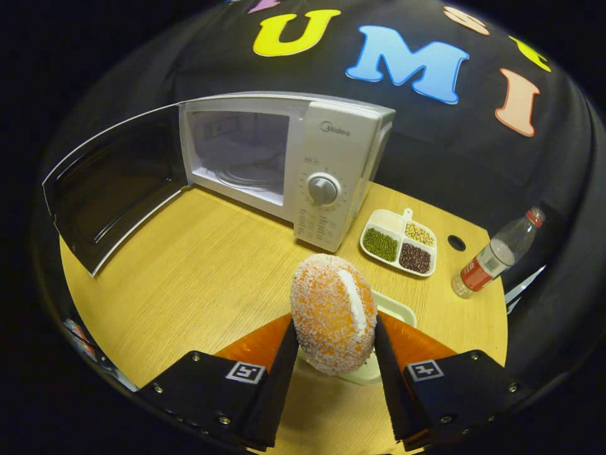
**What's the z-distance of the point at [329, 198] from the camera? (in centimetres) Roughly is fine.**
24 centimetres

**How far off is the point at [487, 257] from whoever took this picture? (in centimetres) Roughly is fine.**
21 centimetres

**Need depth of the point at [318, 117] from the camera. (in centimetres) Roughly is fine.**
18 centimetres

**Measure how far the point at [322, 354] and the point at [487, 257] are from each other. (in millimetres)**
287 millimetres

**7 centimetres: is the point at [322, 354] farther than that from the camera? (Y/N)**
Y

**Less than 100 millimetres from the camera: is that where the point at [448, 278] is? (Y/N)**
N

